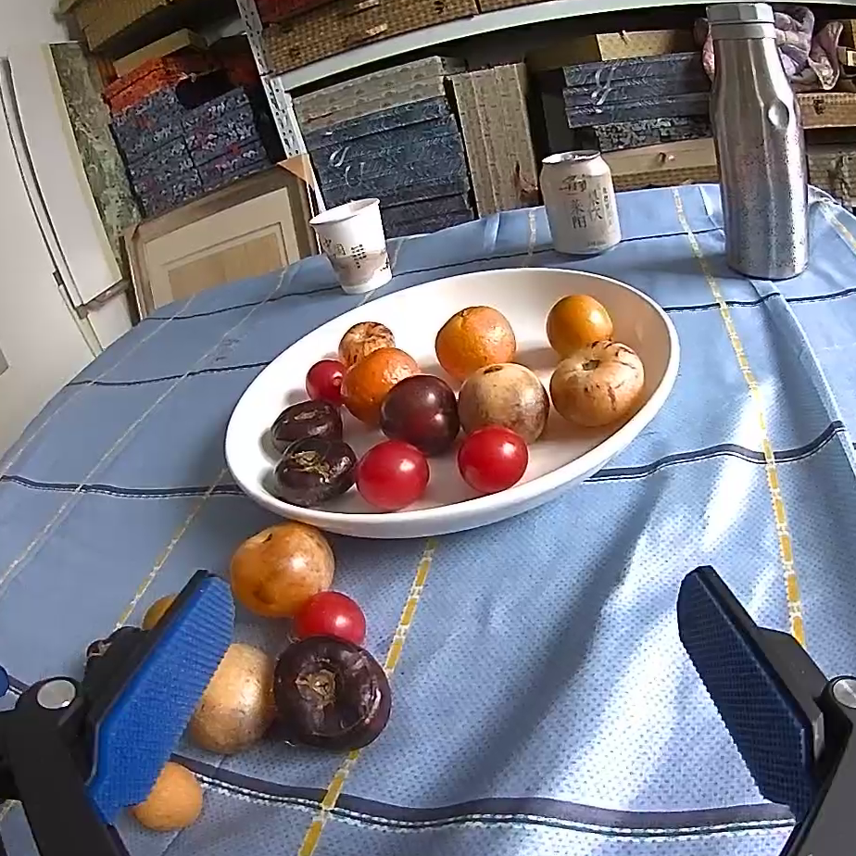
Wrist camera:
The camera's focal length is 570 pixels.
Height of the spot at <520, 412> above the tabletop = 3.1 centimeters
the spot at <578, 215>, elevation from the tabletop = 4.0 centimeters
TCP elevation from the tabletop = 7.9 centimeters
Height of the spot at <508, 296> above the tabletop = 2.1 centimeters
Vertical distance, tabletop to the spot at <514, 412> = 3.1 centimeters
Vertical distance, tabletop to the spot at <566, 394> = 3.1 centimeters
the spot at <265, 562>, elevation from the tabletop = 3.2 centimeters
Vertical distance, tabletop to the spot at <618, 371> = 3.7 centimeters
